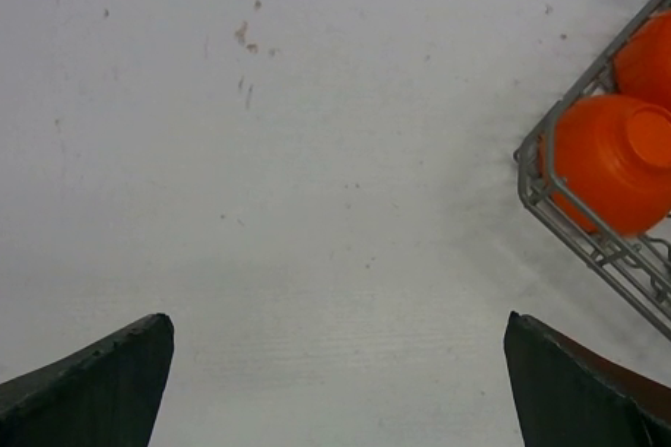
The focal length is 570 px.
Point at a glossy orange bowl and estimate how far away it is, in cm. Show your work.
Pixel: (620, 146)
Edges: (581, 201), (663, 110)
Size in the image = √((663 - 581)² + (201 - 110)²) = 122 px
True size ≈ 8.3 cm
Distance from the camera = focal length · true size / size in the image = 570 · 8.3 / 122 = 38.8 cm
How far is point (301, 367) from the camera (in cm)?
35.8
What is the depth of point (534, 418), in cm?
12.6
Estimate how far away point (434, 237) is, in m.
0.403
